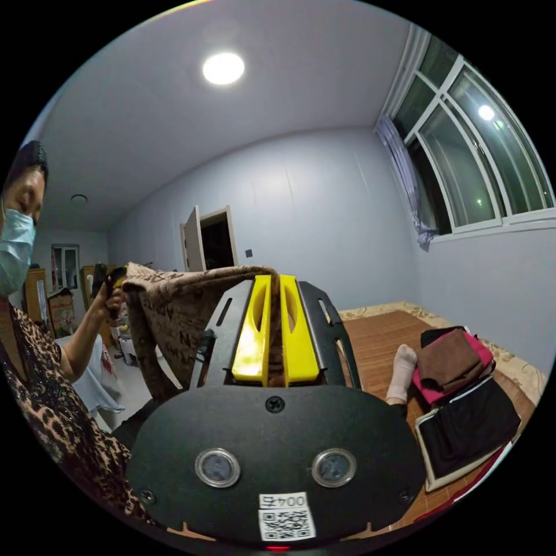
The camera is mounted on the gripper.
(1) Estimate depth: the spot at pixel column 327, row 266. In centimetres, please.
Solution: Around 219.3 centimetres.
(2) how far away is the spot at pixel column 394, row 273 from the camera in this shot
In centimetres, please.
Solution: Around 199.3 centimetres.
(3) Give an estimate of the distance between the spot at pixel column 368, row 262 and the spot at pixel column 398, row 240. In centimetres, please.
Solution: Around 59.4 centimetres.
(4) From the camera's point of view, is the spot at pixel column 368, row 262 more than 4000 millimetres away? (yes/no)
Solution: No.
